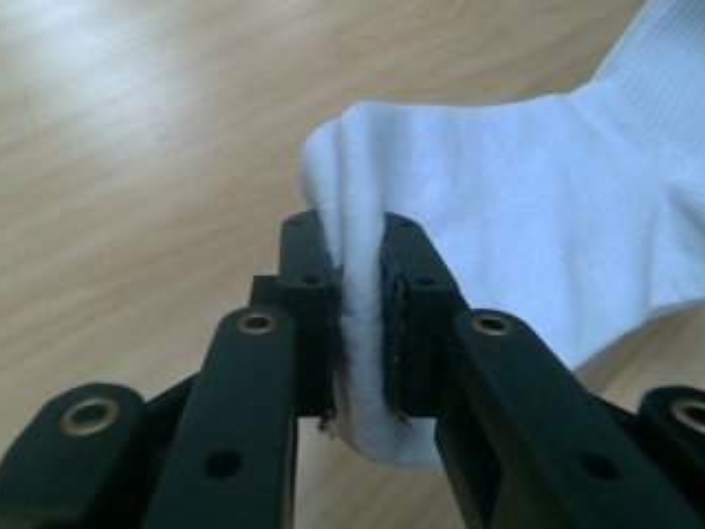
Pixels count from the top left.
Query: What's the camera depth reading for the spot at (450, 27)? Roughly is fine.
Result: About 0.32 m.
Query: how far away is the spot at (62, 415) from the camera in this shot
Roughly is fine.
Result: About 0.06 m.
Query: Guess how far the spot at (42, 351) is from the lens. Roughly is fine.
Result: About 0.18 m.
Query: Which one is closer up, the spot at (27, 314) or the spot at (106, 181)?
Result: The spot at (27, 314).
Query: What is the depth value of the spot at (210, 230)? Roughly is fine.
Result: About 0.22 m.
